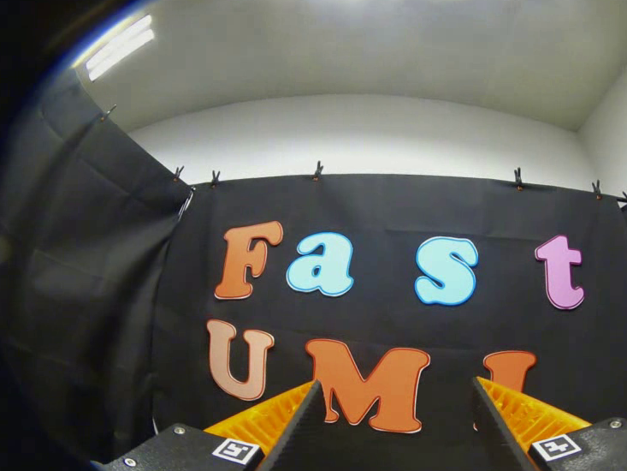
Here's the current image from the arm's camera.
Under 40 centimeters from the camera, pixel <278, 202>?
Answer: no
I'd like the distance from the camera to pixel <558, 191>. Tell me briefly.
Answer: About 62.0 centimeters.
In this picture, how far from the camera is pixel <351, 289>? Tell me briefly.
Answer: Estimated at 72.6 centimeters.
